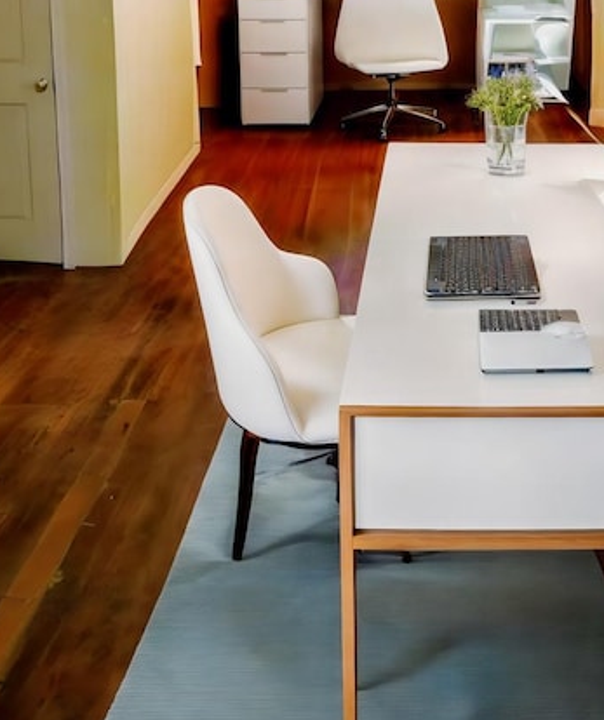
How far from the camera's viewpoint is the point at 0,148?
536 centimetres

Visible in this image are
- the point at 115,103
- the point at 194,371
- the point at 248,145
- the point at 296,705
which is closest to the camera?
the point at 296,705

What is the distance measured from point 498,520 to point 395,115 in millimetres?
7203

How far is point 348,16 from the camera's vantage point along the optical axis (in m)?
8.09

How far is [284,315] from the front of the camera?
3.18 meters

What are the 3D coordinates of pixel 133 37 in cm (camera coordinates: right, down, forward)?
(-75, -142, 560)

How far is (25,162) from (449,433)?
3.82m

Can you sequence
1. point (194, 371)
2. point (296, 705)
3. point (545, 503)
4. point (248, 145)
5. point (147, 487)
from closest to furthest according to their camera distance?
point (545, 503) → point (296, 705) → point (147, 487) → point (194, 371) → point (248, 145)

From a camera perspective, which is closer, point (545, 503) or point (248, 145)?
point (545, 503)

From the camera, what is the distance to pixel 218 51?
374 inches

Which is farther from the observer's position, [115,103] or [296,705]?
[115,103]

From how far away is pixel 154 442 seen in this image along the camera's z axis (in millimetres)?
3661

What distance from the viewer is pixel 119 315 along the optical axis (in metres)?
4.82

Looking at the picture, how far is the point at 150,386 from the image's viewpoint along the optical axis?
161 inches

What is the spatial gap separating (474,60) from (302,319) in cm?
768

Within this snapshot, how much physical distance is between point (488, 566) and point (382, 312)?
0.81 metres

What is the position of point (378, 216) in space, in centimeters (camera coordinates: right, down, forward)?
(19, -35, 316)

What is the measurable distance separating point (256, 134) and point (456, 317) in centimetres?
629

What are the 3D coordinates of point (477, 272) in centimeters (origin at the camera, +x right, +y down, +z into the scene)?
(36, -18, 261)

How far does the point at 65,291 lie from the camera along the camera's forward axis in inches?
202

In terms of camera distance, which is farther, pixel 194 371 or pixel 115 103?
pixel 115 103

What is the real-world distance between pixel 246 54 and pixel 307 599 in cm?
629

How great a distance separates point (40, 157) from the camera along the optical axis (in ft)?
17.5
